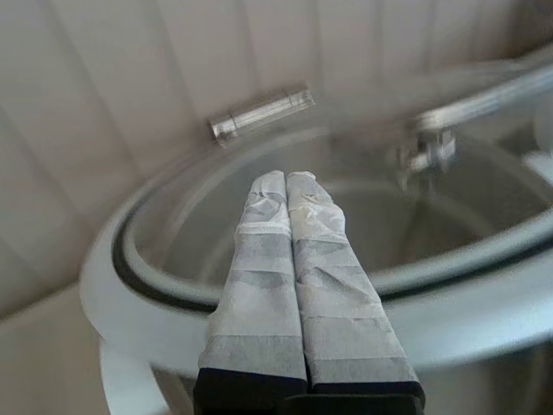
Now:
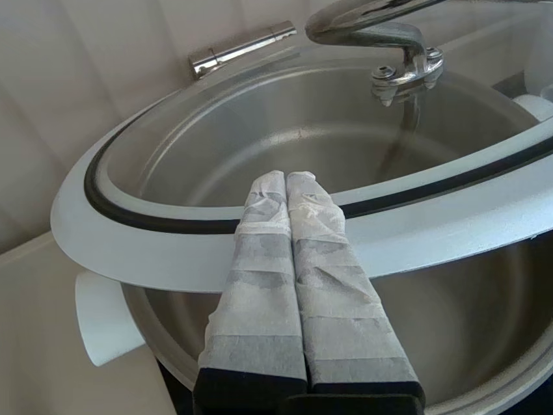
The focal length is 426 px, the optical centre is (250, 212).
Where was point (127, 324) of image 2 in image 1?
[152, 388]
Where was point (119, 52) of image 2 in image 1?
[142, 116]
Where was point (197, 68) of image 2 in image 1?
[215, 128]
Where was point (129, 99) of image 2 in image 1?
[151, 159]
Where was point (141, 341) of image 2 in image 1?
[164, 405]
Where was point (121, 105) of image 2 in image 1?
[143, 164]
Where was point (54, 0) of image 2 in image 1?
[83, 74]
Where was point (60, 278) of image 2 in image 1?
[81, 332]
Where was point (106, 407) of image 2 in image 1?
out of view
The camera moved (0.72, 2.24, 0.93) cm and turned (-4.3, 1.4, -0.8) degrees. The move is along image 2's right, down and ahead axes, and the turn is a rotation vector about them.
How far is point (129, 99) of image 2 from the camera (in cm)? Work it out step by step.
Match in image 1: (151, 159)
Lens distortion: small
Corrected for the turn = (151, 159) rotated by (4.3, -1.4, 0.8) degrees = (140, 124)
Parallax in y = 124 - 99 = 25 px
Pixels from centre = 124 - 212 = -88 px
Depth = (focal length · move down - pixels from centre · move ahead) / parallax = (426 · 2.24 - (-88) · 0.93) / 25 = (954.24 - (-81.84)) / 25 = 1036.08 / 25 = 41.4 cm
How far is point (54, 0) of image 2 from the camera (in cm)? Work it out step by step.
Match in image 1: (83, 74)
Lens distortion: small
Corrected for the turn = (83, 74) rotated by (4.3, -1.4, 0.8) degrees = (68, 34)
Parallax in y = 34 - 0 = 34 px
Pixels from centre = 34 - 212 = -178 px
Depth = (focal length · move down - pixels from centre · move ahead) / parallax = (426 · 2.24 - (-178) · 0.93) / 34 = (954.24 - (-165.54)) / 34 = 1119.78 / 34 = 32.9 cm
